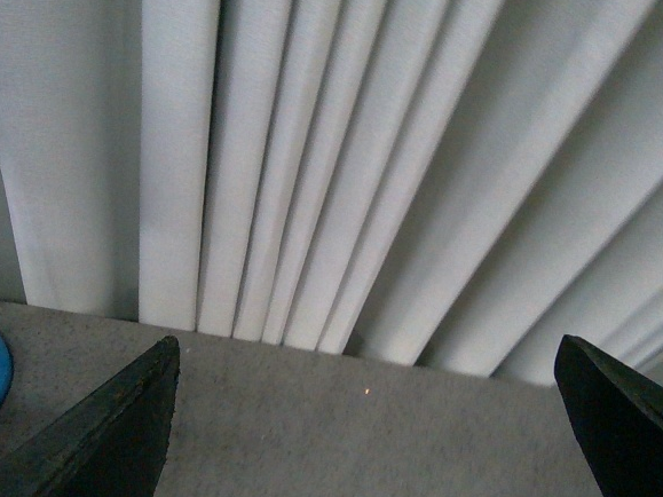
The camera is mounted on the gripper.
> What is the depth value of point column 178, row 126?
about 0.294m
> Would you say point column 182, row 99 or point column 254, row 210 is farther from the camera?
point column 254, row 210
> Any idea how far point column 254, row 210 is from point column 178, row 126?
about 0.083m
